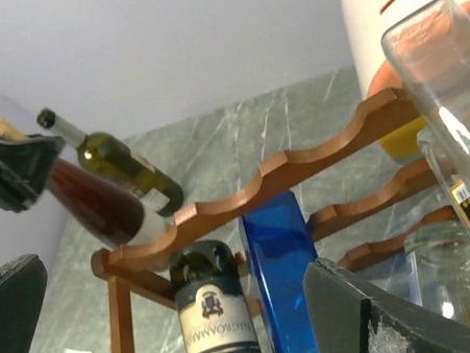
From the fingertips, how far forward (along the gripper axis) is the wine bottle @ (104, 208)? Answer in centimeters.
27.2 centimeters
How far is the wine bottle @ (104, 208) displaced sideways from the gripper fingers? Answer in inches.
left 3.9 inches
